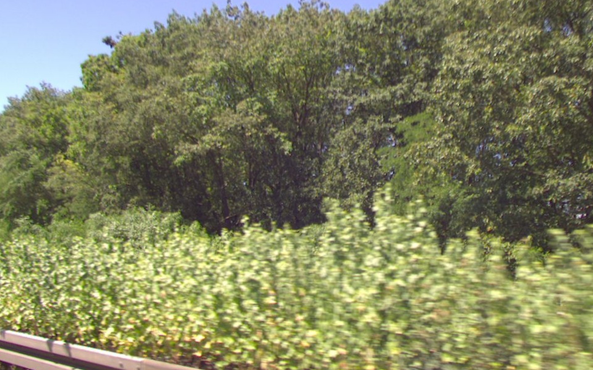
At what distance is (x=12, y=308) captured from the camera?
29.7 feet

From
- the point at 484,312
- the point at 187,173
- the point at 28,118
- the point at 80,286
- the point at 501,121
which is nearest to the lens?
the point at 484,312

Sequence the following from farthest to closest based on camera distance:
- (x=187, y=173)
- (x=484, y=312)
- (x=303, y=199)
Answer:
1. (x=187, y=173)
2. (x=303, y=199)
3. (x=484, y=312)

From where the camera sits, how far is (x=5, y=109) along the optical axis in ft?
269

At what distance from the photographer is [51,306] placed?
31.2 ft

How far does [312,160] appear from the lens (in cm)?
4936

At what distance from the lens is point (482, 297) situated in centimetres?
297

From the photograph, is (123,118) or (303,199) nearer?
(303,199)

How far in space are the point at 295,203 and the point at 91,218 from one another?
64.6 ft

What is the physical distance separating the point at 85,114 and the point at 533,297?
192ft

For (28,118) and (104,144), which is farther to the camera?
(28,118)

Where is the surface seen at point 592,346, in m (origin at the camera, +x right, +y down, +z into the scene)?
(1.15, 0.60, 2.29)

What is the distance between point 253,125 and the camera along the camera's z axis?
147 ft

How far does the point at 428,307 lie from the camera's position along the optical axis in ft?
10.4

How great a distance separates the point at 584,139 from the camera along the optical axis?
93.0 feet

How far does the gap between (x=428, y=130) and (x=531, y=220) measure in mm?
9275

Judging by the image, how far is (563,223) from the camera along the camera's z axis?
30057mm

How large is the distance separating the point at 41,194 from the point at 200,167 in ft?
52.3

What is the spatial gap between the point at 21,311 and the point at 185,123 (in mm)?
39110

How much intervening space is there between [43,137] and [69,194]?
567 inches

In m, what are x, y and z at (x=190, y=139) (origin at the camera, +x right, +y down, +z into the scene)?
(-8.95, -3.65, 53.39)

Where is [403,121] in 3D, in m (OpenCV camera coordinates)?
(7.01, -3.95, 40.35)

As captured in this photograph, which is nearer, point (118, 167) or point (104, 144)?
point (104, 144)
